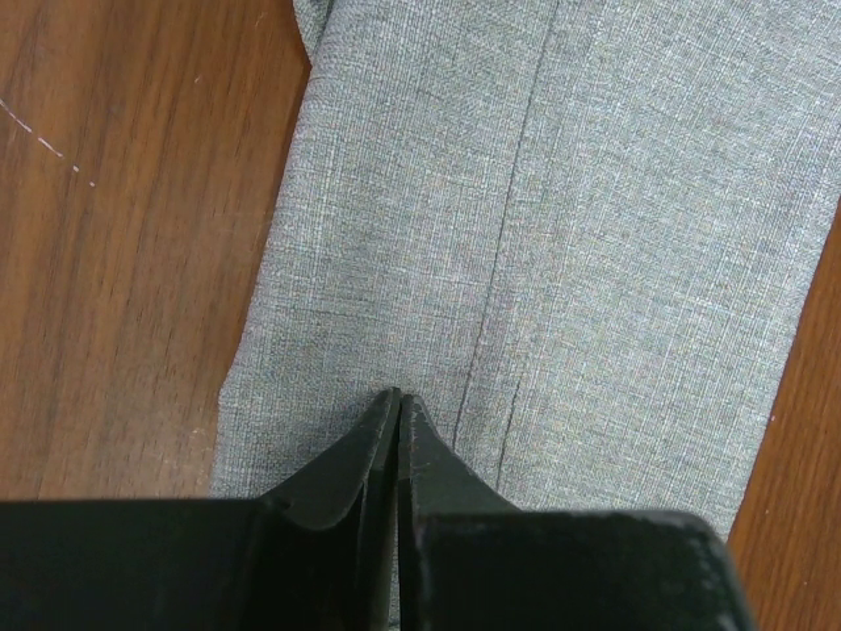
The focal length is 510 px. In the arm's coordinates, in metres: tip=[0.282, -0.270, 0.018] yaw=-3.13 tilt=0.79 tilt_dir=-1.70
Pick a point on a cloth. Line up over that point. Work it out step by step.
Cloth: pixel (553, 217)
Going straight down, the gripper lands at: (399, 402)
Gap right in the picture ≈ 0.045 m
Gap up in the picture ≈ 0.053 m
Picture right, in the arm's axes = (cos(yaw), sin(yaw)) = (cos(-3.13), sin(-3.13)) = (-1.000, -0.012)
Picture up, in the arm's axes = (-sin(yaw), cos(yaw)) = (0.012, -1.000)
Move = gap right * picture right + gap up * picture up = 0.045 * (-1.000, -0.012) + 0.053 * (0.012, -1.000) = (-0.044, -0.054) m
Target = tip + move = (0.282, -0.270) + (-0.044, -0.054) = (0.238, -0.324) m
Distance to move = sqrt((-0.044)^2 + (-0.054)^2) = 0.070 m
Lined up before moving (within 0.02 m)? 0.070 >= 0.02, so no
